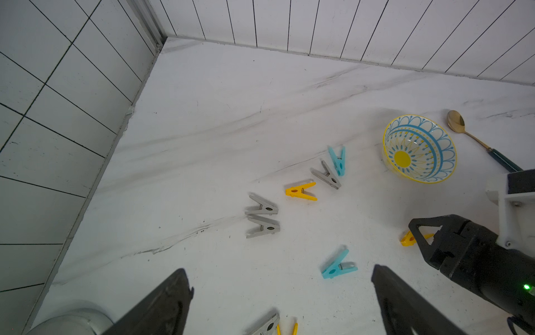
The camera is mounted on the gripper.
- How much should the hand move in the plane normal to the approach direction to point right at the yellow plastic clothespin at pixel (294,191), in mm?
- Right by 34 mm; down by 96 mm.
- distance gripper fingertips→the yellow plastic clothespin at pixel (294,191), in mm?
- 240 mm.
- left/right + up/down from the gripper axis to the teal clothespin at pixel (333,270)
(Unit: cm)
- Right by 8.9 cm; down by 17.5 cm.
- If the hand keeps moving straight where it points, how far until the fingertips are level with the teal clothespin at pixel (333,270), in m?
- 0.130 m.
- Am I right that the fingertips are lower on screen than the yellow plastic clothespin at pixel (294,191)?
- Yes.
